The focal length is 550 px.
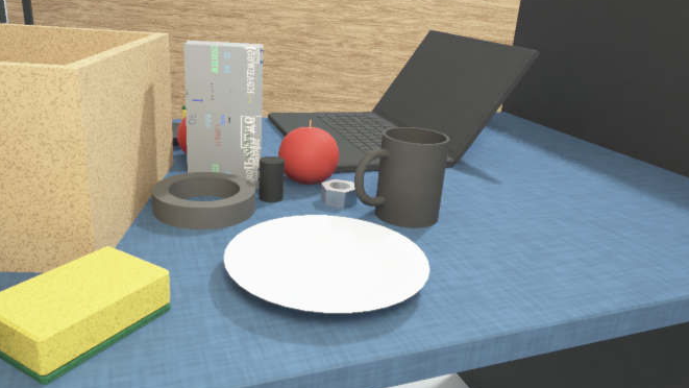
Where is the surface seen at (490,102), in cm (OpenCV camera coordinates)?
(21.3, -13.4, 80.6)

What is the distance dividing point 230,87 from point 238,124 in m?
0.04

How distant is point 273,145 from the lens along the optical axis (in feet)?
2.79

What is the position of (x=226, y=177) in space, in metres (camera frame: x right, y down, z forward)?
(-0.136, -0.019, 0.628)

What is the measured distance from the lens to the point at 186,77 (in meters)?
0.61

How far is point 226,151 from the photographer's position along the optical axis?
2.112 ft

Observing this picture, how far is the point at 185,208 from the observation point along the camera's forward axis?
541mm

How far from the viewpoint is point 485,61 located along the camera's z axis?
0.87 meters

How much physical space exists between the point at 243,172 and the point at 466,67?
44.2 centimetres

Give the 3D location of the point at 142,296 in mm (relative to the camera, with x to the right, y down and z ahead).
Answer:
(-143, 72, 384)

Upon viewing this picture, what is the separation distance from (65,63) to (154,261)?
0.33m

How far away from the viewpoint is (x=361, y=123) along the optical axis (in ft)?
3.19

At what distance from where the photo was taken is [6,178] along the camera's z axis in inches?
16.54

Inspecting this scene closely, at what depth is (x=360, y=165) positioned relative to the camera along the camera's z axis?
568 millimetres

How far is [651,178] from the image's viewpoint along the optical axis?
0.83 meters

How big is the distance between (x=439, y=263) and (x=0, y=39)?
0.58m
